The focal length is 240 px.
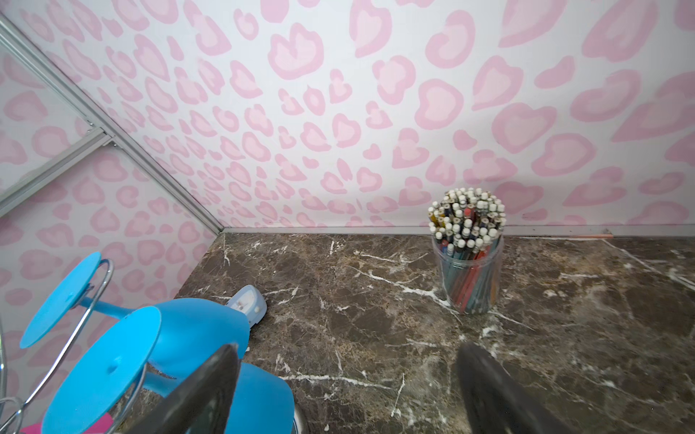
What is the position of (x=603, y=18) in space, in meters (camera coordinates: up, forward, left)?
(0.192, 0.250, -0.265)

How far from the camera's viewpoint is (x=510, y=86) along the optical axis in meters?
0.316

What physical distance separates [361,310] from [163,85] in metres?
0.590

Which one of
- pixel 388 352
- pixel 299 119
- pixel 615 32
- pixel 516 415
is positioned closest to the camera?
pixel 516 415

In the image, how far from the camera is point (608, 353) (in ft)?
0.993

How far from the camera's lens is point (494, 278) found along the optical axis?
0.335 metres

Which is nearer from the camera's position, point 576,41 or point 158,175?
point 576,41

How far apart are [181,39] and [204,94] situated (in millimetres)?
90

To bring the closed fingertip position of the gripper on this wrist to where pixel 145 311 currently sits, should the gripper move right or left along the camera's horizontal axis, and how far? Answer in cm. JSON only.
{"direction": "left", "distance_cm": 15.0}

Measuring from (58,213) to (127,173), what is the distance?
0.168 meters

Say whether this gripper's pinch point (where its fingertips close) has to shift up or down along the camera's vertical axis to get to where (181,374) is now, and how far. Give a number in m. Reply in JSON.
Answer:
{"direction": "down", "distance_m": 0.107}

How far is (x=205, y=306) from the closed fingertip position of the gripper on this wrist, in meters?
0.262

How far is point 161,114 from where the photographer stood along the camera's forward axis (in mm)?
565

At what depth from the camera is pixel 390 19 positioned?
30.8 centimetres

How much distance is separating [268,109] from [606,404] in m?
0.626

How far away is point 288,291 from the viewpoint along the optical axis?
56.7cm

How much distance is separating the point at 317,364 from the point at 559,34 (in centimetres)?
54.7

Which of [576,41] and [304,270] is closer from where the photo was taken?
[576,41]

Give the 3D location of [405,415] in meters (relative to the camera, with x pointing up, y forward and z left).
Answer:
(-0.261, 0.343, -0.085)

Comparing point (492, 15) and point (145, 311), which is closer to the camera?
point (145, 311)

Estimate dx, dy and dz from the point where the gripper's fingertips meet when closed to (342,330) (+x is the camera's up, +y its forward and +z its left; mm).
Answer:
(-148, 362, 4)

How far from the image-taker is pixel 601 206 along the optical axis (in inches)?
15.38

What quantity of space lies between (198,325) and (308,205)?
0.402m

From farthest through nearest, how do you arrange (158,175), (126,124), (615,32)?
(158,175), (126,124), (615,32)

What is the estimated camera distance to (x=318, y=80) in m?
0.395

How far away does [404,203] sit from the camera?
52.7cm

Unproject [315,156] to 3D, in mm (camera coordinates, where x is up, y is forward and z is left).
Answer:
(121, 512, 64)
